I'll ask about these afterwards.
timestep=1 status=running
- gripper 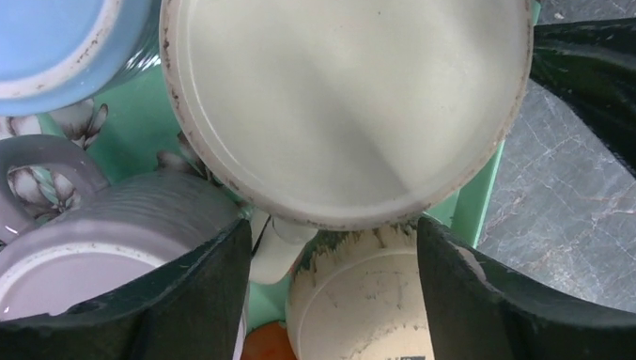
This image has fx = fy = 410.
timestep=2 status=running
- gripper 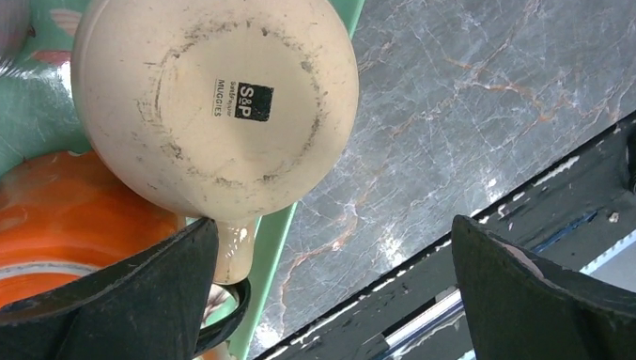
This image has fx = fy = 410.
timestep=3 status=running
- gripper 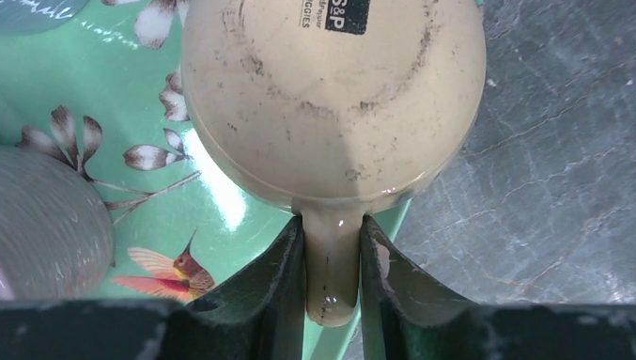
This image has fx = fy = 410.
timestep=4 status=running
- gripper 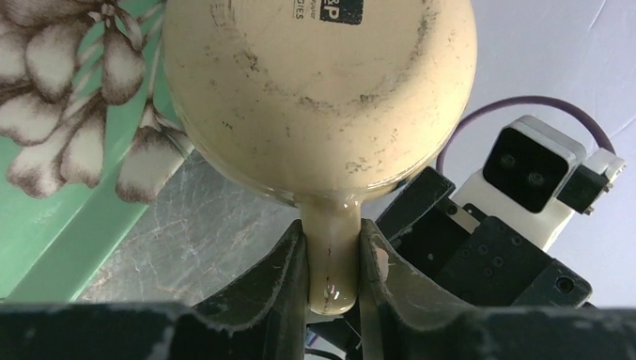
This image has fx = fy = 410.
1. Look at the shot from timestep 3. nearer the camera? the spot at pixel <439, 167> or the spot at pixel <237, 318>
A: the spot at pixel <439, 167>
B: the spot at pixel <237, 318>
B
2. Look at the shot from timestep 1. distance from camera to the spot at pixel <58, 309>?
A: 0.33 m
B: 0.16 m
B
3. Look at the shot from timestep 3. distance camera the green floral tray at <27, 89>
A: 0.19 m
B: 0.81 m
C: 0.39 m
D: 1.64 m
A
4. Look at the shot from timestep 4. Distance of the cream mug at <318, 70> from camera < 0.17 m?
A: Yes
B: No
A
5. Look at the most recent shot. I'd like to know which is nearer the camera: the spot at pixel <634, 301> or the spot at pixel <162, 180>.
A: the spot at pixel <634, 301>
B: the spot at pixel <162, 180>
B
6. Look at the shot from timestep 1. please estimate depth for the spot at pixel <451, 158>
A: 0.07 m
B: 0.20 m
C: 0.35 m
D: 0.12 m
D
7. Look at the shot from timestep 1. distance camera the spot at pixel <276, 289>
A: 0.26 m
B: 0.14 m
A
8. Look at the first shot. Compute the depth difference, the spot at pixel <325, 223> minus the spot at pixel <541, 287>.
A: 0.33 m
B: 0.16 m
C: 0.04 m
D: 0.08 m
C
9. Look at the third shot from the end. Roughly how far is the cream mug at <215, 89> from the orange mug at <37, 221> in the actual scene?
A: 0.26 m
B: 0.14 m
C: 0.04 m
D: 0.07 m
D
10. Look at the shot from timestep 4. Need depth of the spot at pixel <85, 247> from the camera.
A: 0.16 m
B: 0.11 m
A
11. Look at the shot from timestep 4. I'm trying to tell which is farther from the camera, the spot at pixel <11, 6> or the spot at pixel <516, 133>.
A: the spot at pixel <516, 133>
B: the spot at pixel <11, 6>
A
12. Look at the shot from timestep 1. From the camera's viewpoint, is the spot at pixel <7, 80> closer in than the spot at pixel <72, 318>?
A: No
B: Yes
A
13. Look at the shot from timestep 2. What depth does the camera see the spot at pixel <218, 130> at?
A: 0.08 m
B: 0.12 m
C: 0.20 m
B
